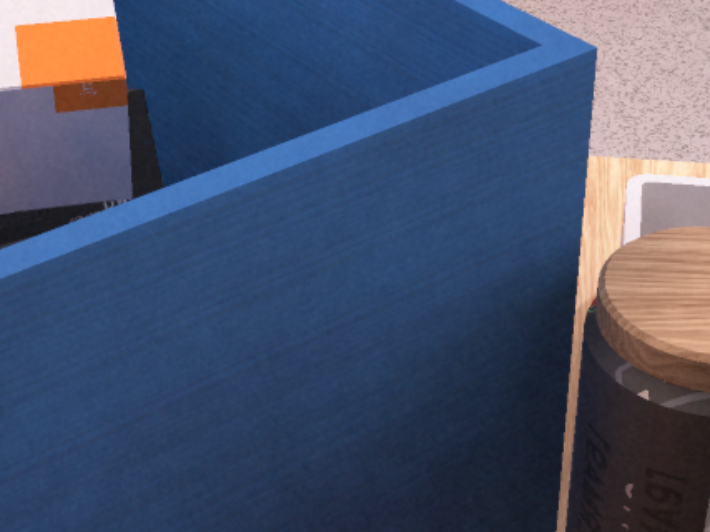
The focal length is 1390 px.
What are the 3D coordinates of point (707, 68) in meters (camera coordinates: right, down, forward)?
(0.637, -0.357, 2.538)

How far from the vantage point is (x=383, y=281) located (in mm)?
427

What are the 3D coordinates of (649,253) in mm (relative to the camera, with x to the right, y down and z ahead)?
(98, -4, 467)

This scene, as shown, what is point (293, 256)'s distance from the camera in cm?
39.8

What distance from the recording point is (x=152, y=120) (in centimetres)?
71.6

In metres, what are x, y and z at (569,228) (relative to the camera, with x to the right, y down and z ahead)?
(0.072, -0.013, 0.470)

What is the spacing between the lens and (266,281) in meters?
0.397

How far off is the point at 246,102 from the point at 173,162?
10.5 cm

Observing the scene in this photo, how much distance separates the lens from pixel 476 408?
48.7cm

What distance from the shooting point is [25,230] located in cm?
56.8

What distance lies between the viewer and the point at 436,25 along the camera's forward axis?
480mm

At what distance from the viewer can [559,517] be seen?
575mm

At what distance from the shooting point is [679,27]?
2.679m
